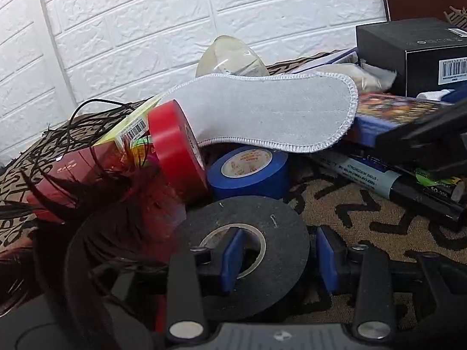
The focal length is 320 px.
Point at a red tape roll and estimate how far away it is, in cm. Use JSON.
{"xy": [173, 140], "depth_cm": 18.0}
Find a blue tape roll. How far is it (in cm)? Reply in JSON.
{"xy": [249, 171], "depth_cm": 20.0}
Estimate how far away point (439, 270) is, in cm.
8.5
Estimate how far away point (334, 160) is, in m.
0.20
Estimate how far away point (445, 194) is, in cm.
14.7
